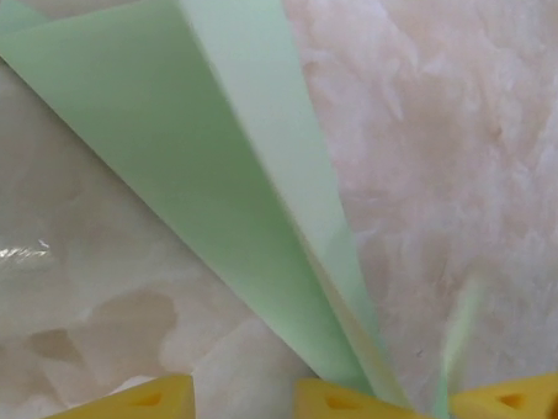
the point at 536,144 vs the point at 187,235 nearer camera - the point at 187,235
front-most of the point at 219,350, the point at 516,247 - the point at 219,350
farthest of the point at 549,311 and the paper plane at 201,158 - the point at 549,311
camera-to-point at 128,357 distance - 12.9 cm
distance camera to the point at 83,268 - 12.1 cm
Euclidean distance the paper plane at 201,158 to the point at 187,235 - 2.3 cm
